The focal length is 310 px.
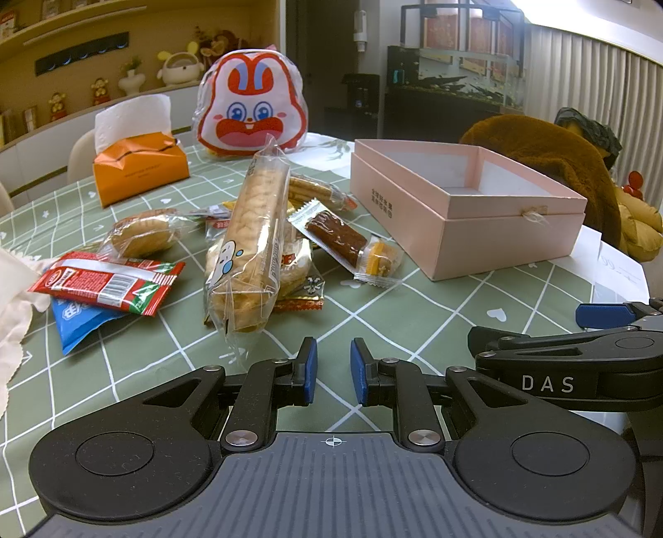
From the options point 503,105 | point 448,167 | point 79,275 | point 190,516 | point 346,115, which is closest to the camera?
point 190,516

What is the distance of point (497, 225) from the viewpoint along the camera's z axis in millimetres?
215

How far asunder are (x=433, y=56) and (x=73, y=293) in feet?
8.401

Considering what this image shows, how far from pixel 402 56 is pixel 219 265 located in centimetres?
246.5

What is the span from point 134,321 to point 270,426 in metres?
0.176

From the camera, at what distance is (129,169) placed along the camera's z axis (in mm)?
374

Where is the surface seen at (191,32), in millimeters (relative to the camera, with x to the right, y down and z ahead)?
(-704, -1214, 1080)

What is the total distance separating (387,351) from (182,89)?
136.0cm

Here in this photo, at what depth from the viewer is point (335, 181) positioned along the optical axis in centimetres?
41.4

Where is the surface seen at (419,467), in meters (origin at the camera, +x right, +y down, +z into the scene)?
(0.017, 0.038, 0.050)

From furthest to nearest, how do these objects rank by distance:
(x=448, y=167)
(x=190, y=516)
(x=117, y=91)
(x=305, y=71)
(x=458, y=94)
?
(x=305, y=71) > (x=458, y=94) > (x=117, y=91) > (x=448, y=167) > (x=190, y=516)

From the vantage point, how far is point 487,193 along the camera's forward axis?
0.396 m

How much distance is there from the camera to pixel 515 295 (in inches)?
8.44

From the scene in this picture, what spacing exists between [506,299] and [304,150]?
1.555ft

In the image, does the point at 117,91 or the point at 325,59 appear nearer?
the point at 117,91

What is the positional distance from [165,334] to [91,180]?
466 millimetres

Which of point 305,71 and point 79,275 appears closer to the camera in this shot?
point 79,275

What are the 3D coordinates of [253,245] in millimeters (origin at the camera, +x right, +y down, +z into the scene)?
(-42, -15, 162)

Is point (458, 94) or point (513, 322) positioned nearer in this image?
point (513, 322)

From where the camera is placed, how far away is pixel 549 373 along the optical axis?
0.085 meters

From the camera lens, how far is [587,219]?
474 mm

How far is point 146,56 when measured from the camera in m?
1.006

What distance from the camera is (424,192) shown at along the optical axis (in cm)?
21.9
